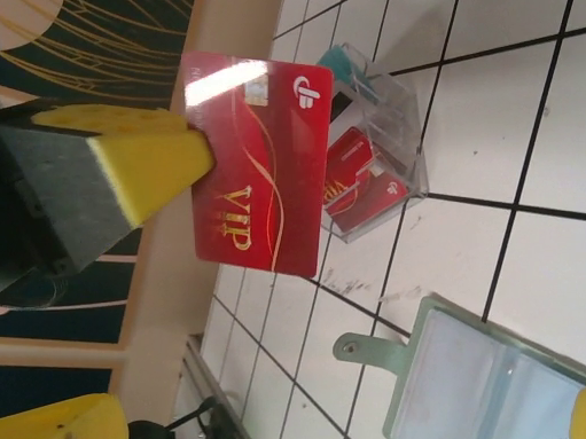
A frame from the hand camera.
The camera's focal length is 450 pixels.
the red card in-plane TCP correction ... Left 3.2 cm / up 2.5 cm.
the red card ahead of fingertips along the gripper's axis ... 9.9 cm.
